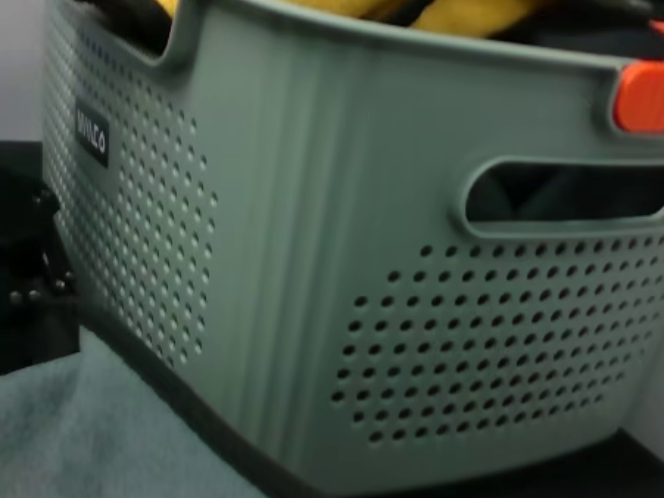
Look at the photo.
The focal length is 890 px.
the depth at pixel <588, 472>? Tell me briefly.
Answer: From the viewpoint of this photo, pixel <588, 472> is 15.9 inches away.
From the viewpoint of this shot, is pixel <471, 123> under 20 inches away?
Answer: Yes
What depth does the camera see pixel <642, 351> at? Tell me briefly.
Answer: Looking through the camera, pixel <642, 351> is about 15.3 inches away.
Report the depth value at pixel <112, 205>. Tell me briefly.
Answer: Measured from the camera, pixel <112, 205> is 15.9 inches away.
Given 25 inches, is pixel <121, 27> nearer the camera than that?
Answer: Yes
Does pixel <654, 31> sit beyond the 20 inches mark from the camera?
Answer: No
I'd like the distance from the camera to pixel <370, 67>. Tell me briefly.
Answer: Pixel <370, 67> is at a depth of 10.3 inches.
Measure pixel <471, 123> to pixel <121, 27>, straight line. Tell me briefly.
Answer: Measured point to point, pixel <471, 123> and pixel <121, 27> are 6.2 inches apart.
